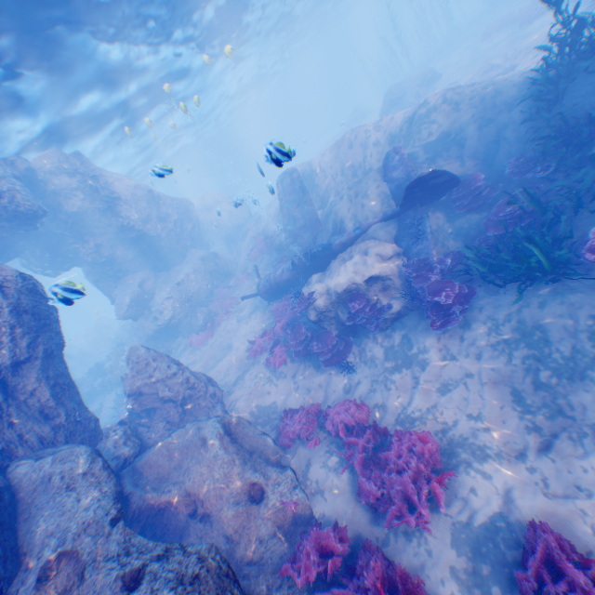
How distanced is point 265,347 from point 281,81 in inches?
2661

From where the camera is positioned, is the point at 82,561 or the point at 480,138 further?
the point at 480,138

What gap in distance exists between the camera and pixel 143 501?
7.14 meters

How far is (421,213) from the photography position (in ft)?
33.8

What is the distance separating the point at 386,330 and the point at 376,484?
17.2 feet

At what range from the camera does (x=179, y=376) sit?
439 inches

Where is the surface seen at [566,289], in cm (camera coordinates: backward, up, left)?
(-687, 18, -621)

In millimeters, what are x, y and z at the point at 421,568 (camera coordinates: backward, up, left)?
(-5039, -4590, -2102)

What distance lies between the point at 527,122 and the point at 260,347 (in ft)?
40.9

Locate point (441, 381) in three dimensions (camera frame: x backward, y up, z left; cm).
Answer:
(-823, -233, -397)

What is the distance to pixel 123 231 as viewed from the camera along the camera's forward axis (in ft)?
61.8

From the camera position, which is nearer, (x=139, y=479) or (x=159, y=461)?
(x=139, y=479)

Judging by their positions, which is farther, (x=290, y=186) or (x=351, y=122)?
(x=351, y=122)

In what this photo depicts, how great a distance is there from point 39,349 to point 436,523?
10413 mm

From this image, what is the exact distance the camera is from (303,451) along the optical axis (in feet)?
27.8

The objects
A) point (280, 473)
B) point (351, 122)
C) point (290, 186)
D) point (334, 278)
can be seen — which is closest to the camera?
point (280, 473)

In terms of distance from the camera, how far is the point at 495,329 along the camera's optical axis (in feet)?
25.5

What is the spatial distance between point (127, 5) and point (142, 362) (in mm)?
14090

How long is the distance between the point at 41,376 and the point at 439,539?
32.8 feet

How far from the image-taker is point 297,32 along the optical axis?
122 ft

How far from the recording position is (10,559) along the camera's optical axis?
15.6 ft

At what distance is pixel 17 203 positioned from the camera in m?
11.7

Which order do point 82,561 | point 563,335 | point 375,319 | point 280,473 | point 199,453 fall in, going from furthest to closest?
point 375,319 → point 199,453 → point 280,473 → point 563,335 → point 82,561
